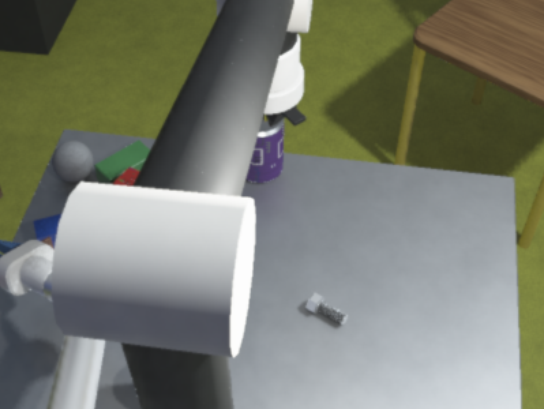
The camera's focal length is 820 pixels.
Prompt: So how far away from us is the bolt at (325,308) in this picture, in inches? Leave out the unit.
Response: 45.1

Prompt: Compare the depth of the ball at (72,161) and the spot at (293,134); which is closer to the camera?
Response: ball at (72,161)

Prompt: So how far is the ball at (72,161) from the bolt at (325,308), in inches? Leave out the unit.
Response: 18.1

Prompt: If you measured from the camera, would the spot at (205,229) or the spot at (98,173) be closer?
Response: spot at (205,229)

Prompt: What is the depth value of the spot at (361,90), in inches? Leave out the unit.
Response: 99.8

